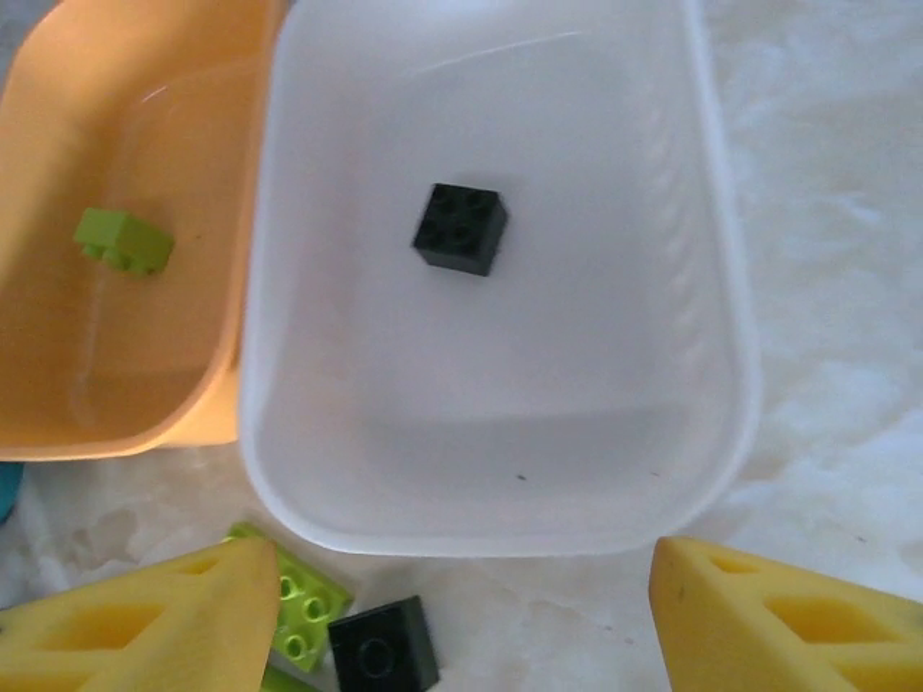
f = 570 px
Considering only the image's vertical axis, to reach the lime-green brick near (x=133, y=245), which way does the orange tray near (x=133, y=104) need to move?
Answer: down
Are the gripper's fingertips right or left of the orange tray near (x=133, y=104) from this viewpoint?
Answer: right
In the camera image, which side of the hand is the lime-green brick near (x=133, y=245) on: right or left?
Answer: left
